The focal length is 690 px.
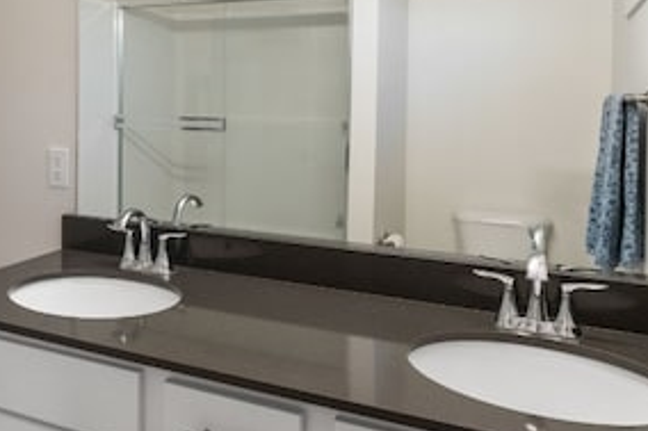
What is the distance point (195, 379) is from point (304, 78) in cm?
78

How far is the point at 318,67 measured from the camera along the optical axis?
1.63 m

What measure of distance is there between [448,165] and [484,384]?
443 mm

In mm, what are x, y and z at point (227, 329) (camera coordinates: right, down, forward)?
(-187, 209, 1332)

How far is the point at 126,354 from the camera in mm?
1189

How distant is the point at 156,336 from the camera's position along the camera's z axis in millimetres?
1269

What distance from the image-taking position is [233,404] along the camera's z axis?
1156 millimetres

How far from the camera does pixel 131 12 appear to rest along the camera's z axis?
1.77 m

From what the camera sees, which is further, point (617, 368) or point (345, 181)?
point (345, 181)

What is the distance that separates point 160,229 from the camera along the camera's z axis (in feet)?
5.90

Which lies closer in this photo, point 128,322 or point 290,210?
point 128,322

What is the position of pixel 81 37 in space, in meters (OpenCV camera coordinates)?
(-0.67, -0.49, 1.79)

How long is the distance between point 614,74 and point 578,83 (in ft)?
0.21

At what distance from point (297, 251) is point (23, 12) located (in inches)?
41.5

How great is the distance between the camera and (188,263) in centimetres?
177

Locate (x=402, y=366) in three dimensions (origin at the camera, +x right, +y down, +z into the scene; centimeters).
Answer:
(11, 23, 121)

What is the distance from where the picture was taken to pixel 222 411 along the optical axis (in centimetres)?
116

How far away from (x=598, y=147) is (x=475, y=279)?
13.8 inches

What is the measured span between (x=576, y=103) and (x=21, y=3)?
1.46m

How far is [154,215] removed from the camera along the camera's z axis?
1860 millimetres

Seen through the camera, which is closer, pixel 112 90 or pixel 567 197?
pixel 567 197
